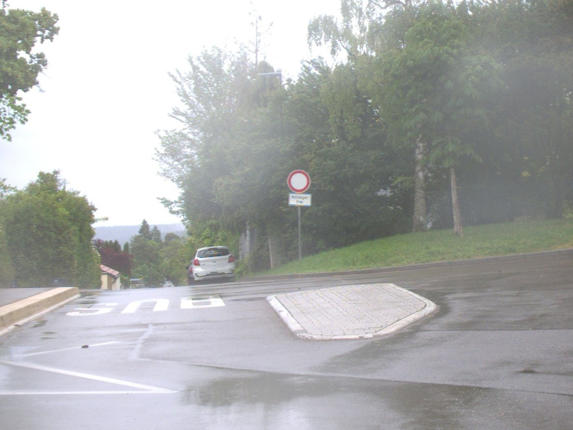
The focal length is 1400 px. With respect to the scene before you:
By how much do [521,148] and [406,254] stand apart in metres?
10.8

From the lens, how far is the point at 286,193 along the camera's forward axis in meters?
39.9

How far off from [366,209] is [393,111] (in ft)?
16.7

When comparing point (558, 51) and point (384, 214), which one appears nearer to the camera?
point (558, 51)

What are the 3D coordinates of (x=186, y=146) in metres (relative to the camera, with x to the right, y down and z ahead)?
(-4.57, -3.08, 63.99)

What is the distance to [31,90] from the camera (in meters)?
29.1

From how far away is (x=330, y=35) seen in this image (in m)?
37.4

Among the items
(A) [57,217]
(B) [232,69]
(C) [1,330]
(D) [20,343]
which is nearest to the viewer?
(D) [20,343]

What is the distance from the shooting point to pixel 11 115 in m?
35.8

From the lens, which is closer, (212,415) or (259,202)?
(212,415)

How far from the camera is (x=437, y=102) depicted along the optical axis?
121 ft

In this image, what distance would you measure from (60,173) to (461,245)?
2805 centimetres

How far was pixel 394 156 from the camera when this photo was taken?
136 feet

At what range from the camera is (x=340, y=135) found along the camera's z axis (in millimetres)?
39733

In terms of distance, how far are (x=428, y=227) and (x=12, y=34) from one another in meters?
13.0

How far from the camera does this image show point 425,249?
30.5m

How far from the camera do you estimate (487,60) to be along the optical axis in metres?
31.8

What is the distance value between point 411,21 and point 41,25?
11.1 metres

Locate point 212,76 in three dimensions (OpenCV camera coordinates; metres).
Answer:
(-3.44, -6.38, 65.10)

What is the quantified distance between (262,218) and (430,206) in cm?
968

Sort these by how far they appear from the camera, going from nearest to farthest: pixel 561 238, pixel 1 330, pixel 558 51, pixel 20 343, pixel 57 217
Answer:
pixel 20 343
pixel 1 330
pixel 561 238
pixel 558 51
pixel 57 217

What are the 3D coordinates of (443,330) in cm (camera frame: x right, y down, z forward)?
(159, 117, 1420)

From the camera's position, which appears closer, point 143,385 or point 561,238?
point 143,385
